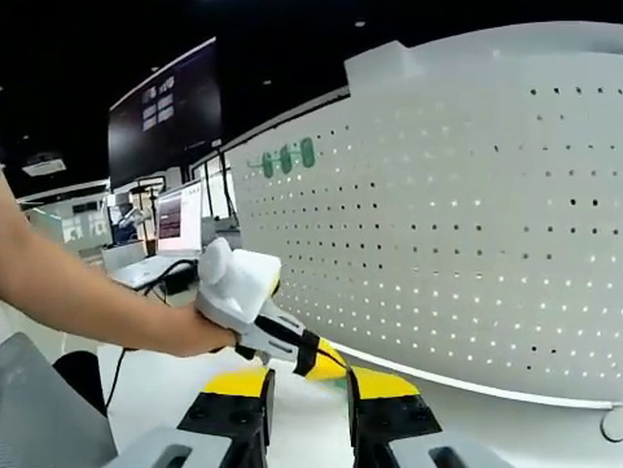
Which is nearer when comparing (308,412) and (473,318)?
(473,318)

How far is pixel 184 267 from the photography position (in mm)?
730

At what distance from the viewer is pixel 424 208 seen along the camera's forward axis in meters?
0.28

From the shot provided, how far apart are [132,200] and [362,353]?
5.71m

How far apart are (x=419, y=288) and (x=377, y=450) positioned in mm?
272

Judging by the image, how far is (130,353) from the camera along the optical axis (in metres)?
0.44

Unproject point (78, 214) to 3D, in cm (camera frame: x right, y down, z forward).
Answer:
(-461.2, -43.0, 396.9)

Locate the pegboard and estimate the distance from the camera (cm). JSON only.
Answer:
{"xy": [485, 221], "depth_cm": 23.4}

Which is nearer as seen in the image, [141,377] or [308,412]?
[308,412]

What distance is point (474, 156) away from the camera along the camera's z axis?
22.9 cm

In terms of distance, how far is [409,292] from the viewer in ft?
1.03

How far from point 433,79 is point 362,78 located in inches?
119.54

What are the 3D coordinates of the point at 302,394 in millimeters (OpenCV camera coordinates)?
(-11, 213, 320)

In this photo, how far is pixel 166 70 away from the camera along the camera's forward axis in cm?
68.3

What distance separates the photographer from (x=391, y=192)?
1.008 ft

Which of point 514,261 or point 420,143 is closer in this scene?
point 514,261

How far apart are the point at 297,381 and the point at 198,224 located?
59.5 cm

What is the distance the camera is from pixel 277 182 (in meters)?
0.46
